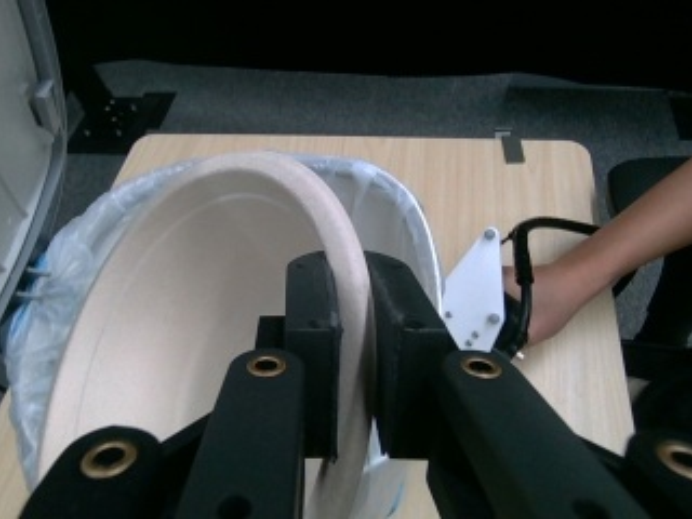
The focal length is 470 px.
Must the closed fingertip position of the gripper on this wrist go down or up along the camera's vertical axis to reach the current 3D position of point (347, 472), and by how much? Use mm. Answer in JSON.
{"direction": "down", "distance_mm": 31}

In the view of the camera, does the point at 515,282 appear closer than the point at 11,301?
No

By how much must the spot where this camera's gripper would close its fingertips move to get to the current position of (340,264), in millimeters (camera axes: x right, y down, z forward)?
(-1, -5, -17)

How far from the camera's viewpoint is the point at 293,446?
5.5 centimetres

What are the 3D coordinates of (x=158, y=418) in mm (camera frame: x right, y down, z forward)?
(-68, 58, 165)

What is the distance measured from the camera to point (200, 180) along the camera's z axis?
0.153m

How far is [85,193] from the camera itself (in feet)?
5.102

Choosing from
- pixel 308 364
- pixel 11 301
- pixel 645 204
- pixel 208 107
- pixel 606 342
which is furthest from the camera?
pixel 208 107

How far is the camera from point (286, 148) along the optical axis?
62.2 cm

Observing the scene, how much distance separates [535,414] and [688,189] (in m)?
0.433

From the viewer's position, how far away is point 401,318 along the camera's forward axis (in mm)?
79

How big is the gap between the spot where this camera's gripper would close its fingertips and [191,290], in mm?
81

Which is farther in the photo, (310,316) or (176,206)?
(176,206)

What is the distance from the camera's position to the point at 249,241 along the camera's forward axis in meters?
0.165

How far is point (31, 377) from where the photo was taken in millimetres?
211

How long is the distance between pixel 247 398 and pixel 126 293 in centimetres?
11.7

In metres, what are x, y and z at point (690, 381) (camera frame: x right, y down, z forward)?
(0.344, 0.123, 0.502)

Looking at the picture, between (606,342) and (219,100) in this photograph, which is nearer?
(606,342)

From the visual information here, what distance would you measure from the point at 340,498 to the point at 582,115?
165.4 centimetres

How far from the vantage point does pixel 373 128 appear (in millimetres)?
1550

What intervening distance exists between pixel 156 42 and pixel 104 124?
379 millimetres

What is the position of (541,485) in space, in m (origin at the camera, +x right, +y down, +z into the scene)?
(0.020, 0.024, 0.051)

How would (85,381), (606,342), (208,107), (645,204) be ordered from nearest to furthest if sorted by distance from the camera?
1. (85,381)
2. (645,204)
3. (606,342)
4. (208,107)

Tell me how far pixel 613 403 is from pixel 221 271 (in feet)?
1.270

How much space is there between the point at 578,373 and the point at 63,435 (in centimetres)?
41.8

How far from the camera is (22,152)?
219mm

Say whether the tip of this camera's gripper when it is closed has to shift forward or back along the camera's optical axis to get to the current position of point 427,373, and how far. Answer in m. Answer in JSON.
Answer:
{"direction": "back", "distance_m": 0.036}
